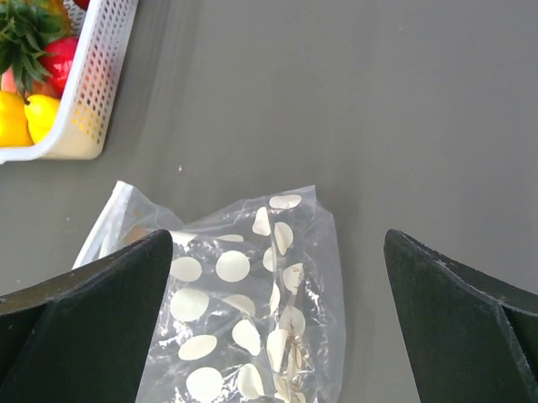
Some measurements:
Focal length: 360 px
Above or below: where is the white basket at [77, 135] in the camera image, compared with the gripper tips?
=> The white basket at [77, 135] appears above the gripper tips in the camera image.
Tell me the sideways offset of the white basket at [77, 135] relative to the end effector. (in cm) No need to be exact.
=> Roughly 22 centimetres to the left.
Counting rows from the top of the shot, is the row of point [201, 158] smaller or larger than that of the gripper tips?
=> The row number is smaller for point [201, 158].
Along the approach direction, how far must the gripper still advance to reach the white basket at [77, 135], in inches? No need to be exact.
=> Around 8 inches to go.
